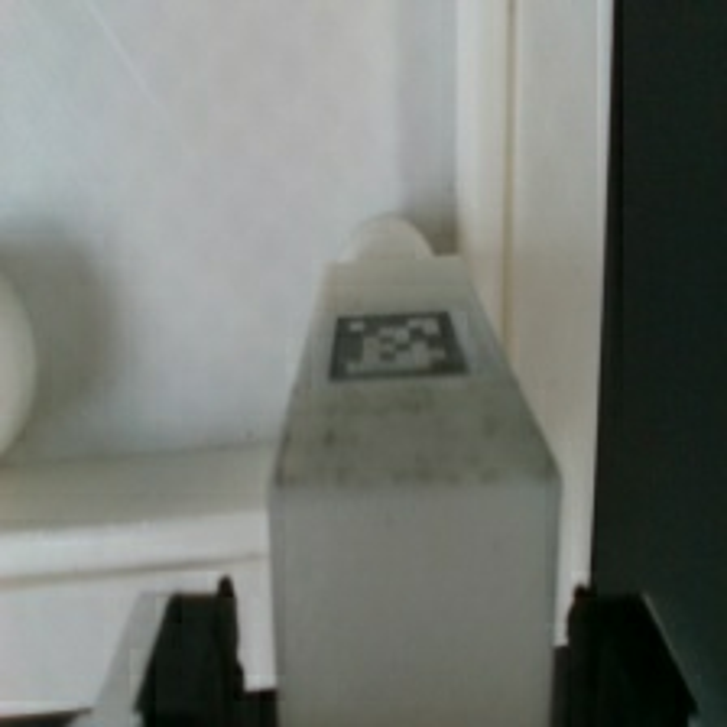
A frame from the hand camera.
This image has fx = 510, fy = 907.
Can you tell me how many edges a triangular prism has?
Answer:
A triangular prism has nine edges: three on each triangular end and three joining the ends.
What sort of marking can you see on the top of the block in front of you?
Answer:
It has a dark square marker with a pixelated pattern of lighter cells, like a machine-readable tag.
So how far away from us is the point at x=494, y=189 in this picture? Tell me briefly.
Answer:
About 11.4 centimeters.
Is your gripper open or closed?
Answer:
Open, with its fingers apart
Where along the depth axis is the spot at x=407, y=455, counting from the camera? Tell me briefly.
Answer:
Approximately 5.8 centimeters.
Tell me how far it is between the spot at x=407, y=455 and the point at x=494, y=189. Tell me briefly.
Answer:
approx 6.6 centimeters
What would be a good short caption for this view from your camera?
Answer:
Pale block between dark gripper fingers
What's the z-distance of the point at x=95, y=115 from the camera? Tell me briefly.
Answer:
The point at x=95, y=115 sits about 13.3 centimeters away.
